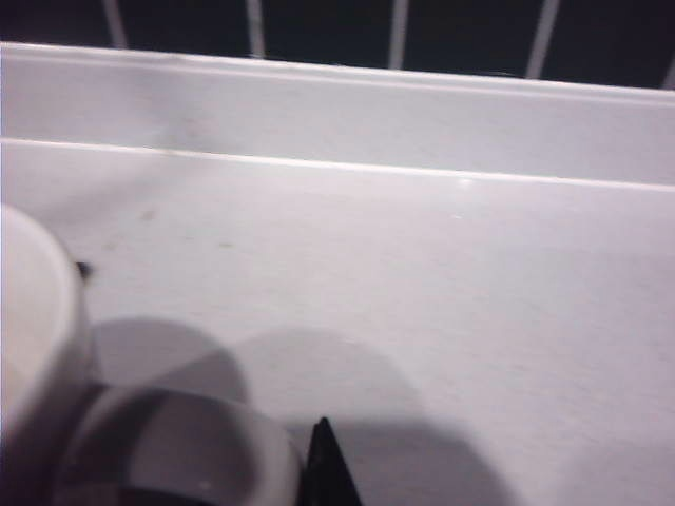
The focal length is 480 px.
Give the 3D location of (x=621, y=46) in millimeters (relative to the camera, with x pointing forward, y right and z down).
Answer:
(262, 151, -111)

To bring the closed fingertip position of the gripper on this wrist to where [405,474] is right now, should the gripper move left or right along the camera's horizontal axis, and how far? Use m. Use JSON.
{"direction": "right", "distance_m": 0.028}

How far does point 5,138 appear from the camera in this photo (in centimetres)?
29.5

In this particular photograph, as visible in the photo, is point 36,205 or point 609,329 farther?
point 36,205

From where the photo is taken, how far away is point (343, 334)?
0.190m

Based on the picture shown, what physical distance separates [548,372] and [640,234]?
0.123 m

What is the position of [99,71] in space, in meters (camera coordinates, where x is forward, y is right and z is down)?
(0.267, -0.135, -0.100)

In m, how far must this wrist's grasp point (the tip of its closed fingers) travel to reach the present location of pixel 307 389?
0.075

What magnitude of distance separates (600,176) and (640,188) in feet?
0.086

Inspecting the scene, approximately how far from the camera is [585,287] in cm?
22.1

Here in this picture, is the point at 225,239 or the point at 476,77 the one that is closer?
the point at 225,239

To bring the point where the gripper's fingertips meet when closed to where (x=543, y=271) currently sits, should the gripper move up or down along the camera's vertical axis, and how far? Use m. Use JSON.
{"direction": "up", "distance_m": 0.028}

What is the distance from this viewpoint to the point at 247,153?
0.293m

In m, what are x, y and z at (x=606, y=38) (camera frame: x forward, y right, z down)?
(0.260, 0.142, -0.115)

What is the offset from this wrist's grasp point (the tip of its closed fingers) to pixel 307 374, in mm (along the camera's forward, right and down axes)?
(79, -4, 8)

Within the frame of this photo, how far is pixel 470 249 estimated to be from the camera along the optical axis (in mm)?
239

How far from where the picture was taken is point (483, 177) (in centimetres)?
29.4

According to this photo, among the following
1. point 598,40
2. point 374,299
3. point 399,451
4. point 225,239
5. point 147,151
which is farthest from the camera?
point 147,151

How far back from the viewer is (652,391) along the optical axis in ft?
0.580

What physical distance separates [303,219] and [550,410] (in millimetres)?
144

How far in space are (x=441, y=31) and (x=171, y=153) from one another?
173mm

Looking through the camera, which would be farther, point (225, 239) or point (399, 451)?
point (225, 239)

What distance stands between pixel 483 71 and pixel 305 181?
119 millimetres

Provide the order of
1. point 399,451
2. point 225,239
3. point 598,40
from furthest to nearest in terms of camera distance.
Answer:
point 598,40 → point 225,239 → point 399,451

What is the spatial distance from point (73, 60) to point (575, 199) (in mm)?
294

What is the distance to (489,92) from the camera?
0.869 feet

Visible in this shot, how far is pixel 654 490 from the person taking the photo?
0.483ft
